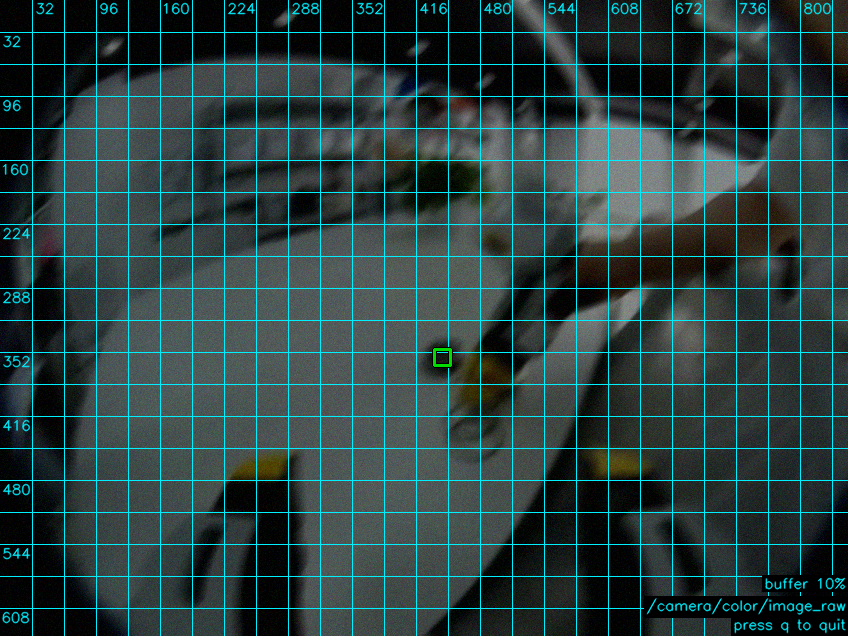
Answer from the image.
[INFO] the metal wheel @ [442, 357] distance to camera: 29.7 centimetres
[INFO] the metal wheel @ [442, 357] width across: 3.9 centimetres
